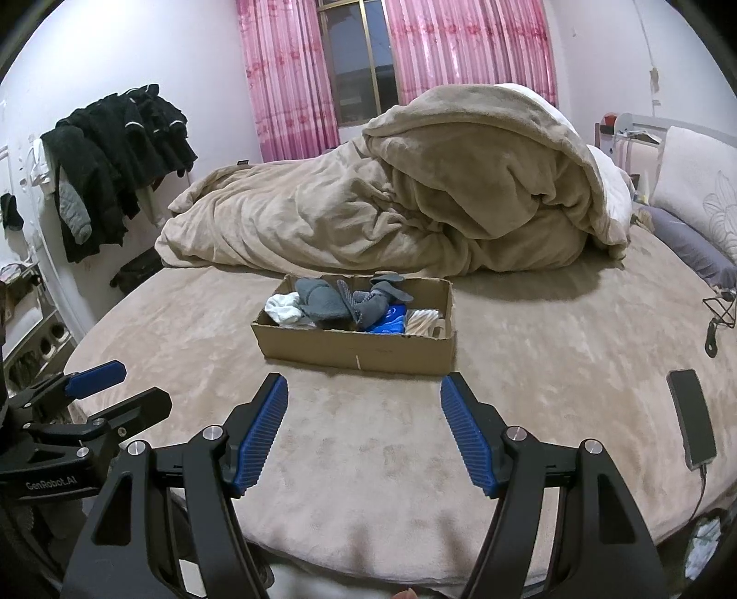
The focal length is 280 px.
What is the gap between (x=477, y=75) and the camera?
1812 mm

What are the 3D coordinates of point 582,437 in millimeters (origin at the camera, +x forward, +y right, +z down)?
(214, 237, 146)

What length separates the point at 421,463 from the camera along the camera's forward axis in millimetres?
241

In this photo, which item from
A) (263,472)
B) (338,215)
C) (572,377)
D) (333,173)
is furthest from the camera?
(333,173)

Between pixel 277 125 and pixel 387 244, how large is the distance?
2.794 m

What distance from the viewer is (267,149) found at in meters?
2.649

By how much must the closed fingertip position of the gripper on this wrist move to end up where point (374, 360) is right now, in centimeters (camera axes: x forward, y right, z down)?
(20.6, 1.1, 3.3)

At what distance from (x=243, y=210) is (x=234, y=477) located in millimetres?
670

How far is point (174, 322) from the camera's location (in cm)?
49.2

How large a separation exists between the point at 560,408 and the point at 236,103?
3283mm

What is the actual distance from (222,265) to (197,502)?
757 mm

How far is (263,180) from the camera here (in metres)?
0.752

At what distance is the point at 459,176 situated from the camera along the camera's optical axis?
0.367 m

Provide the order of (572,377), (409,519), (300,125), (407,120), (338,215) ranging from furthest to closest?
1. (300,125)
2. (338,215)
3. (407,120)
4. (572,377)
5. (409,519)

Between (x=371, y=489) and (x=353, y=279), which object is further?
(x=353, y=279)

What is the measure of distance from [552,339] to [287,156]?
3005mm

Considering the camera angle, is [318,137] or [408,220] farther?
[318,137]

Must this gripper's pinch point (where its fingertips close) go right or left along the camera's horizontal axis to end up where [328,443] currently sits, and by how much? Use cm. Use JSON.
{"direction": "left", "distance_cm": 3.9}

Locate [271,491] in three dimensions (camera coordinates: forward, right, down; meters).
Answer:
(0.232, -0.094, 0.192)

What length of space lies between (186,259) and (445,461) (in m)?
0.866

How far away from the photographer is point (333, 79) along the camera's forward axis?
2239 millimetres

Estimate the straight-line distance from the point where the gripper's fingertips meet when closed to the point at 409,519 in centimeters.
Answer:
17.6

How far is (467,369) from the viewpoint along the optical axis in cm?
33.2

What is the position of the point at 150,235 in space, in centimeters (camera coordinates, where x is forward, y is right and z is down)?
(153.5, -149.7, -47.0)

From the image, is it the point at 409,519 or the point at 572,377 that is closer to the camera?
the point at 409,519

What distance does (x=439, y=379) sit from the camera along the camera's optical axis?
32.8cm

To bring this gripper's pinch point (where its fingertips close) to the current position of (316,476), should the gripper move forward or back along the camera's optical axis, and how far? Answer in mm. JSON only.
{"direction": "forward", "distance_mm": 115}
